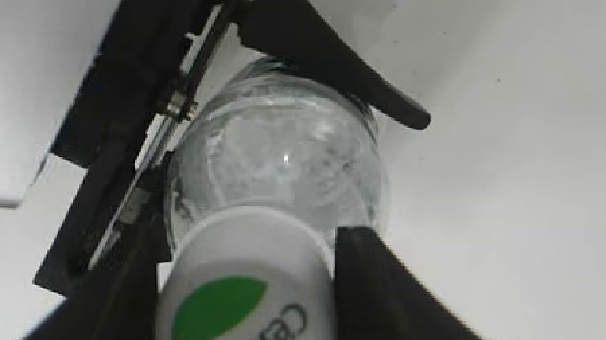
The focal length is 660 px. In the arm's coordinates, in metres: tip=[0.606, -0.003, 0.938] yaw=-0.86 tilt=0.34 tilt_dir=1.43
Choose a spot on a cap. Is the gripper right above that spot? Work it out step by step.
Cap: at (245, 331)
Where the gripper would land: (249, 277)
Gap right in the picture: about 0.005 m
Gap up in the picture: about 0.003 m
Picture right, in the arm's axes = (cos(yaw), sin(yaw)) = (cos(-0.86), sin(-0.86)) = (0.652, -0.758)
Picture up, in the arm's axes = (-sin(yaw), cos(yaw)) = (0.758, 0.652)
Move = gap right * picture right + gap up * picture up = 0.005 * (0.652, -0.758) + 0.003 * (0.758, 0.652) = (0.006, -0.002) m
Goal = tip + move = (0.606, -0.003) + (0.006, -0.002) = (0.612, -0.005) m
Distance to move = sqrt(0.006^2 + (-0.002)^2) = 0.006 m
Lined up (within 0.02 m)? 0.006 < 0.02, so yes
